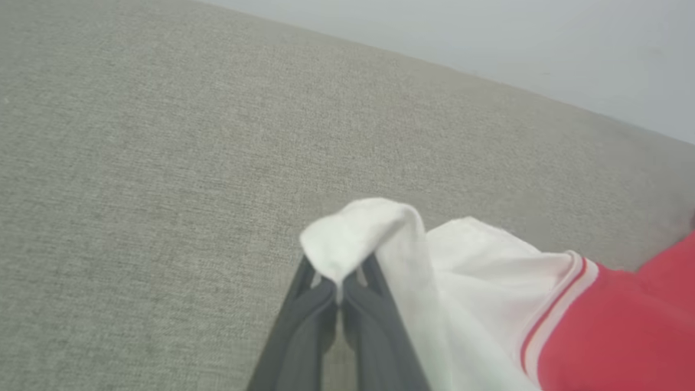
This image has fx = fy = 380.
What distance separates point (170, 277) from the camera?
Maybe 6.4 inches.
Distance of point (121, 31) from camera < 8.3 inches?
No
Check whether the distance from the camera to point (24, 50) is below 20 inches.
Yes
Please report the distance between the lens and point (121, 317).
5.8 inches, roughly.
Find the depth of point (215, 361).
It's roughly 5.8 inches from the lens.
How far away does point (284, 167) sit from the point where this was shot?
Estimated at 8.9 inches.
